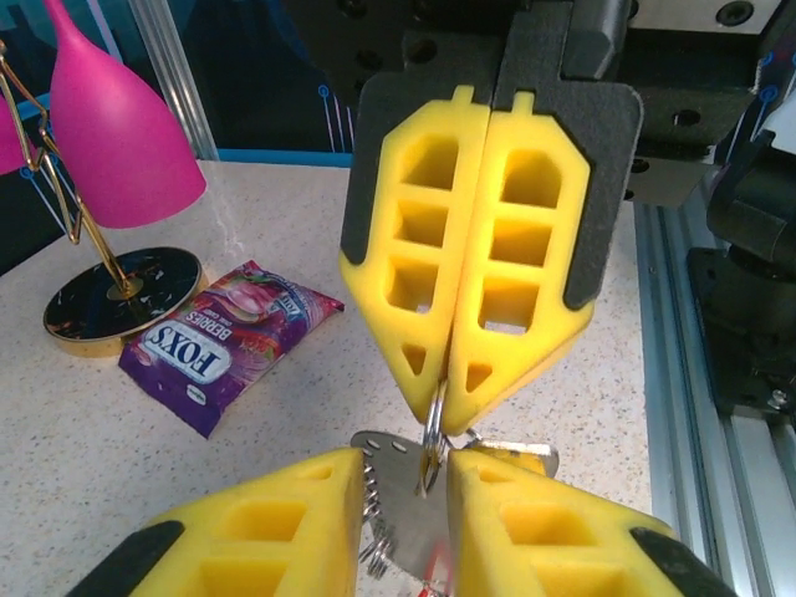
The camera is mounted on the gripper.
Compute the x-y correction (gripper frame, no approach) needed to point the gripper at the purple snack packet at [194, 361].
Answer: 17.1 centimetres left and 15.1 centimetres down
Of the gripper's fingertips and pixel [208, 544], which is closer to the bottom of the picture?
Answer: pixel [208, 544]
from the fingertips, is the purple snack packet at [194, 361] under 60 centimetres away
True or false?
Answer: true
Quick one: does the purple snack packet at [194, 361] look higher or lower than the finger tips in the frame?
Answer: higher
